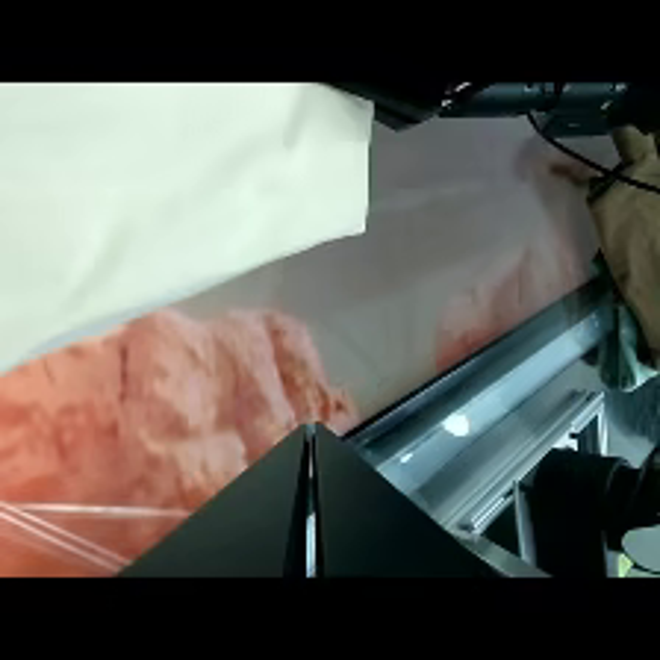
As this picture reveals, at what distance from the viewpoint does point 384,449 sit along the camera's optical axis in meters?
0.562

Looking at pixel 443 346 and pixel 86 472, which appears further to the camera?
pixel 443 346

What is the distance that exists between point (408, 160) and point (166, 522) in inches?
13.25

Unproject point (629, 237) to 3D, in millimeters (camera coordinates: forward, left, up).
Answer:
(805, -366, 119)

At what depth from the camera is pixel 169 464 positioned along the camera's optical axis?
41.1cm

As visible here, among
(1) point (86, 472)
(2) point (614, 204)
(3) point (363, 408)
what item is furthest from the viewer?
(2) point (614, 204)

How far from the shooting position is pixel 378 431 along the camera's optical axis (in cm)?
56.6

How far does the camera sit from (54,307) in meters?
0.337

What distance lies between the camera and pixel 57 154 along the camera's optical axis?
0.328m

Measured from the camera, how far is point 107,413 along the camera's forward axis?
0.379m

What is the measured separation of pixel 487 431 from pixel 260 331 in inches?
12.12

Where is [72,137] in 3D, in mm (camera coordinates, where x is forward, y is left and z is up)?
(334, 111, 97)

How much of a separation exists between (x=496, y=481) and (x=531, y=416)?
0.350 ft

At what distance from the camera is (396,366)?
578mm

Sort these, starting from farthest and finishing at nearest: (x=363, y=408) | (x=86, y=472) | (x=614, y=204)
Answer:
(x=614, y=204) → (x=363, y=408) → (x=86, y=472)

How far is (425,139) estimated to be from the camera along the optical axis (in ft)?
1.910

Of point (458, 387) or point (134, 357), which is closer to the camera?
point (134, 357)

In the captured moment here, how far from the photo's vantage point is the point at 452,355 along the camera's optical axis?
2.122 feet

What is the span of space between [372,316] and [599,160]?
1.486ft

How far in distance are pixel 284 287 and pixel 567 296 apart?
0.468 metres

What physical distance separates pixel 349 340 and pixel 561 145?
15.62 inches

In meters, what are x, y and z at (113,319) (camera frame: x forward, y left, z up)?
(0.368, 0.101, 0.011)
